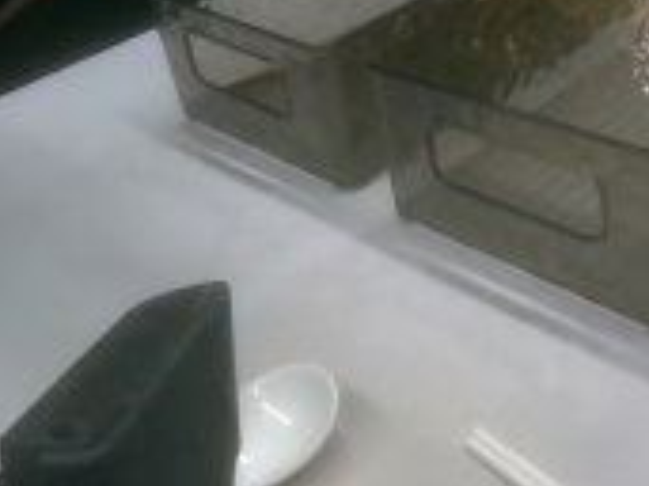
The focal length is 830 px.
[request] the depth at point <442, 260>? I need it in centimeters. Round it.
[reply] 35 centimeters.
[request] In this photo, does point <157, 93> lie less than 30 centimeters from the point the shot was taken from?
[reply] No.
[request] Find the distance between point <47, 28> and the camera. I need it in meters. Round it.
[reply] 0.63 meters.
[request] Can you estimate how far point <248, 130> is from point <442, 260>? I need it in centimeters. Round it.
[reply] 15 centimeters.
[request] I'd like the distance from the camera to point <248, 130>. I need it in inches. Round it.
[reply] 18 inches.
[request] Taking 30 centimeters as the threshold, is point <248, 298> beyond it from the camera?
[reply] Yes.
